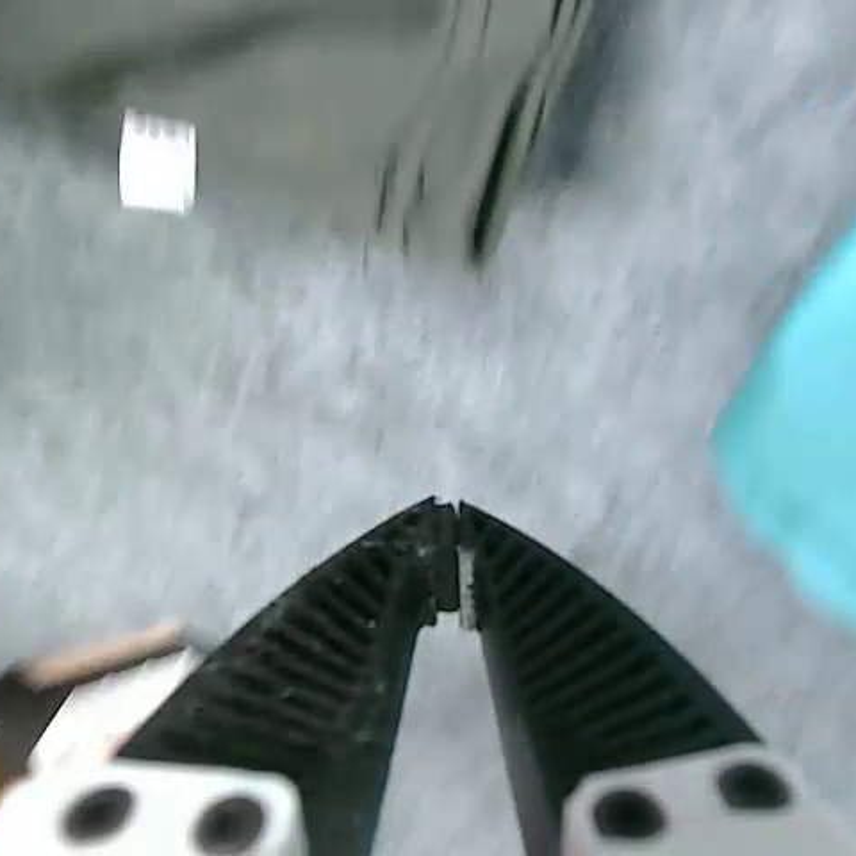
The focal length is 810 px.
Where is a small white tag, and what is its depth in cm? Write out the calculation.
Location: (157, 147)
Opposite edges: (157, 116), (157, 209)
Size in pixels = 209 − 116 = 93 px
True size ≈ 2.1 cm
Depth = focal length × true size ÷ size in pixels = 810 × 2.1 ÷ 93 = 18.3 cm
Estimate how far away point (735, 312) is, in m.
0.201
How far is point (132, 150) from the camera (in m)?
0.190
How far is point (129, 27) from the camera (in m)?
0.178
